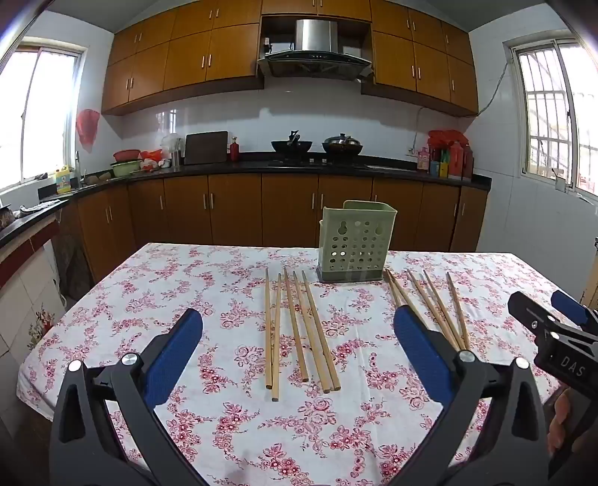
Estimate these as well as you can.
Operator: Compare the depth of point column 239, row 229 and the pale green holder seen at column 355, row 239; which is closer to the camera?
Robot: the pale green holder seen at column 355, row 239
Operator: Checking: how far is the worktop seen at column 187, row 284 from my camera right now?
Robot: ~38 centimeters
Operator: What's the length of the vector from point column 239, row 229 to point column 441, row 367?
Robot: ~158 centimeters
Operator: quick check: point column 452, row 126 or point column 382, row 200 closer to cam?
Robot: point column 382, row 200
Operator: Find the depth of point column 441, row 367.
Robot: ~6 centimeters
